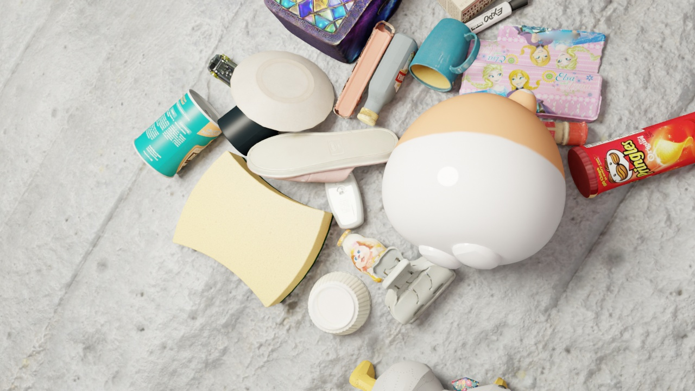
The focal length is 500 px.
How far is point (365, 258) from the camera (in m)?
0.845
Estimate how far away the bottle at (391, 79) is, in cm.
89.0
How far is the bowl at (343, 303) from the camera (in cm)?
87.9
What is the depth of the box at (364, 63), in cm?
89.5
